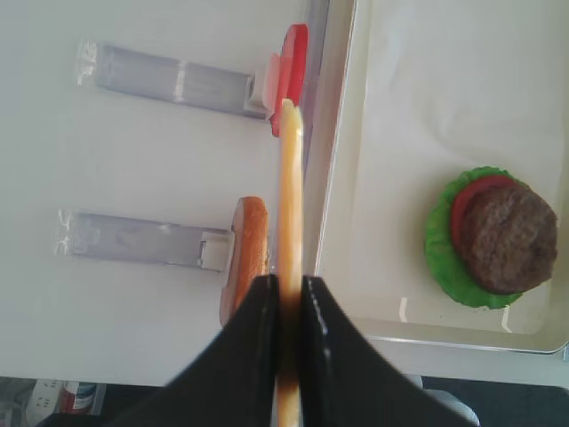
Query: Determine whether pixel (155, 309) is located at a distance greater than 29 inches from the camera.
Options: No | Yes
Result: No
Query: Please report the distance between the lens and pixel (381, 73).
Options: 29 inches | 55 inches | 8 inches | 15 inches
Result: 15 inches
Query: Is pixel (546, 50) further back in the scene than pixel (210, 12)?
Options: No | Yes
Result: Yes
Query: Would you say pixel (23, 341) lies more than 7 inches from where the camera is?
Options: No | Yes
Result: Yes
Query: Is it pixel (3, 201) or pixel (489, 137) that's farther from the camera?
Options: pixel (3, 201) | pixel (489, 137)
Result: pixel (489, 137)
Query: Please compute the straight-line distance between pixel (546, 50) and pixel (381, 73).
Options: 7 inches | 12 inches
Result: 7 inches
